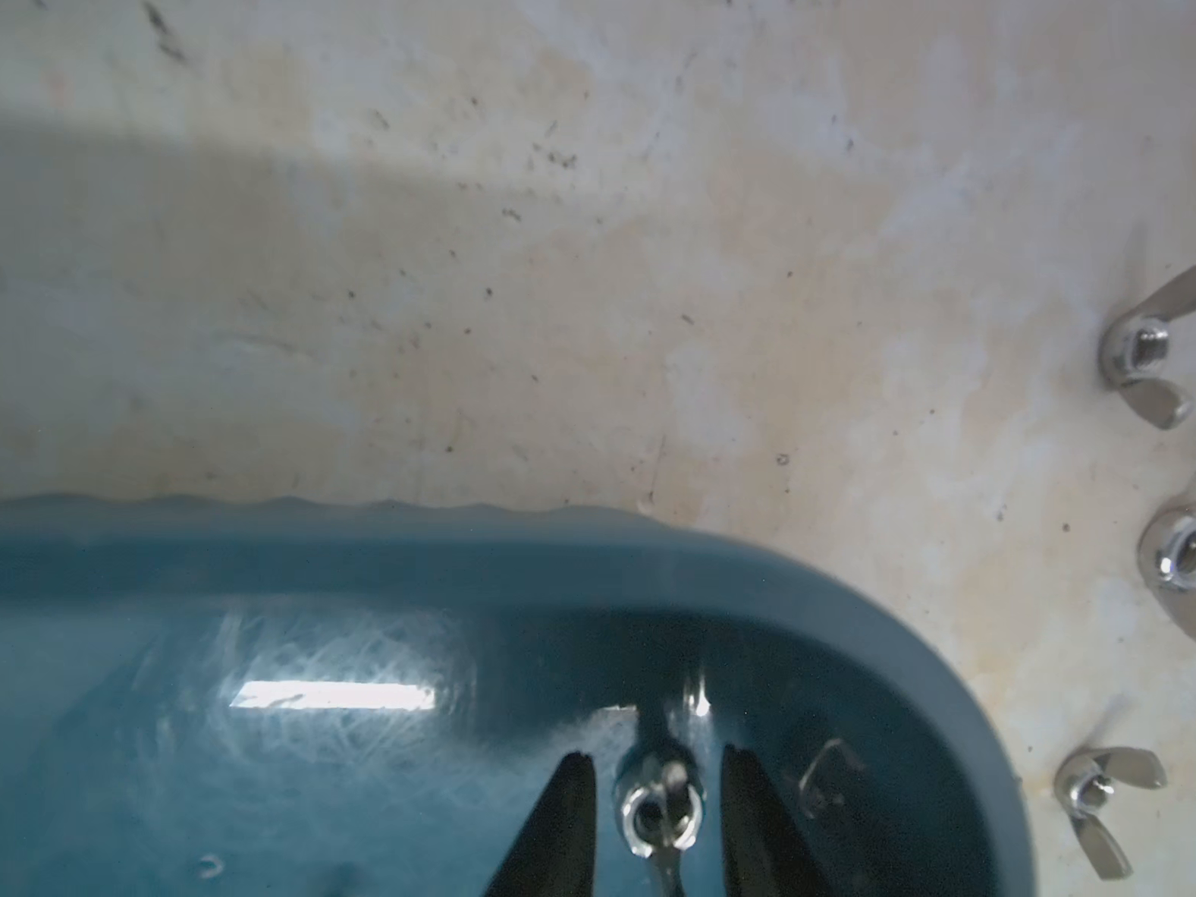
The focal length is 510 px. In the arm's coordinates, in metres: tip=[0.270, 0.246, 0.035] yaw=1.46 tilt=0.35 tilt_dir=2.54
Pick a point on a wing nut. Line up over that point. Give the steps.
Wing nut: at (660, 811)
Spot straight below the gripper: (671, 697)
Gap right in the picture ≈ -0.004 m
Gap up in the picture ≈ -0.020 m
Picture right, in the arm's axes = (cos(yaw), sin(yaw)) = (cos(1.46), sin(1.46)) = (0.111, 0.994)
Picture up, in the arm's axes = (-sin(yaw), cos(yaw)) = (-0.994, 0.111)
Move = gap right × picture right + gap up × picture up = -0.004 × (0.111, 0.994) + (-0.020) × (-0.994, 0.111) = (0.019, -0.006) m
Target = tip + move = (0.270, 0.246) + (0.019, -0.006) = (0.289, 0.240) m
Length of the move = √(0.019² + (-0.006)²) = 0.01992 m
Lined up before the move (within 0.02 m)? 0.01992 < 0.02, so yes
